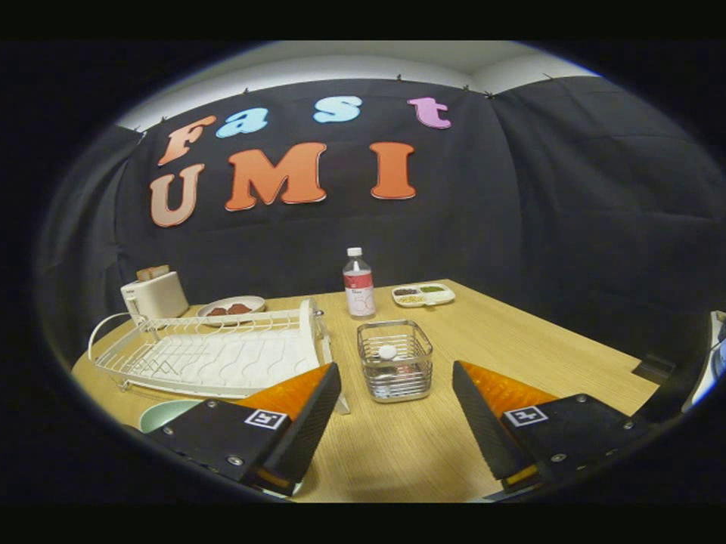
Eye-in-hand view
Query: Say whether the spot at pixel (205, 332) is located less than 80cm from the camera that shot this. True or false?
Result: true
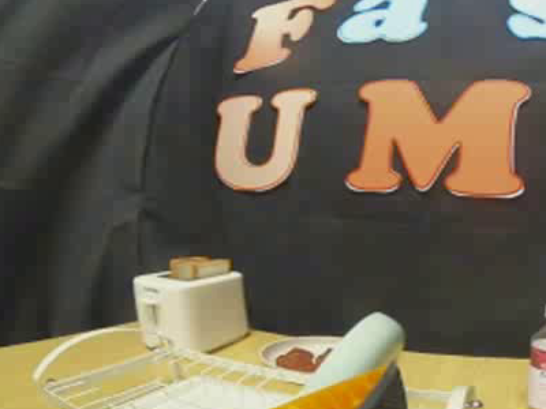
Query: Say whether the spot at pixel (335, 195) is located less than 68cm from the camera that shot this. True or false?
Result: false
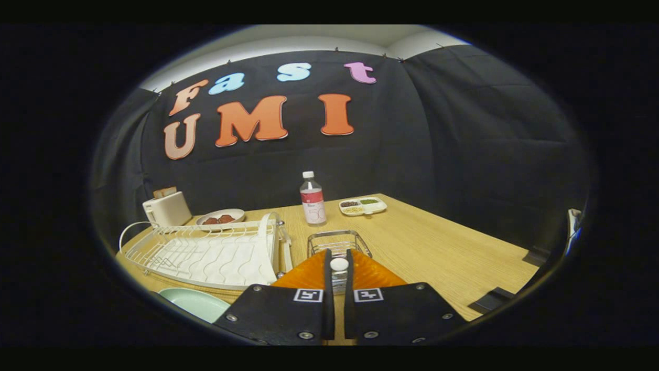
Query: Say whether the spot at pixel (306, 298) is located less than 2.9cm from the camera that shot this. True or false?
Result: false
